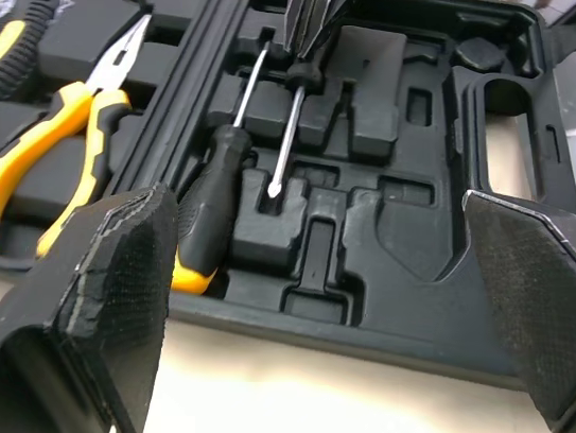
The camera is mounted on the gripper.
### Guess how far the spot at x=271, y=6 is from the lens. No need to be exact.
28 centimetres

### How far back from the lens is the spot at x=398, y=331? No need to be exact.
16 centimetres

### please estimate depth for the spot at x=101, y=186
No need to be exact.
18 centimetres

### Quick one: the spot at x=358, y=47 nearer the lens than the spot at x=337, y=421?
no

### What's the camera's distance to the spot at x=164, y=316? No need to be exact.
9 centimetres

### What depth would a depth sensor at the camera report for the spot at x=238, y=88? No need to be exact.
23 centimetres

